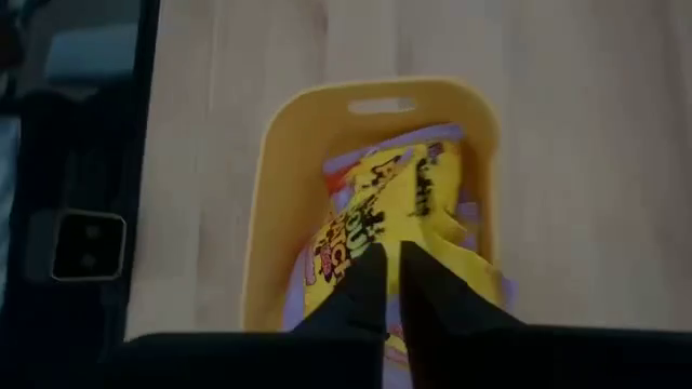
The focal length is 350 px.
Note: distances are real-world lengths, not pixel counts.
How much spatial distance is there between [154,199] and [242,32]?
0.139 m

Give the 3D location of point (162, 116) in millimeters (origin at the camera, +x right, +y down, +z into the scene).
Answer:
(-144, -62, 268)

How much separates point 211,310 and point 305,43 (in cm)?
18.7

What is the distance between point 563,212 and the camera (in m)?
0.173

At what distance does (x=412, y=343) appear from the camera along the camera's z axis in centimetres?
7.8

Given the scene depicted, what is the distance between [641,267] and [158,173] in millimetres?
297

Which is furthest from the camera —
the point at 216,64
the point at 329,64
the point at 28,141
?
the point at 28,141

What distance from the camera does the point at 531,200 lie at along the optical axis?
0.585 feet

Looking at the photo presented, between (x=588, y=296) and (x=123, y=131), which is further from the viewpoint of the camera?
(x=123, y=131)

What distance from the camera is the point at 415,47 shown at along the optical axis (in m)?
0.212

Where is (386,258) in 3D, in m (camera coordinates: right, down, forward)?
(0.009, 0.016, 0.091)

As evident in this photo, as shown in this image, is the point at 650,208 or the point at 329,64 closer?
the point at 650,208

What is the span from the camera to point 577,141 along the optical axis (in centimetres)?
17.6

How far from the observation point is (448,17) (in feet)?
0.686

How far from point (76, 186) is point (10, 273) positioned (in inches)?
3.80

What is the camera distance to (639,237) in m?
0.161

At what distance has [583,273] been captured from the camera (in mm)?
166

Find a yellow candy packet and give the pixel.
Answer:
[402, 200]
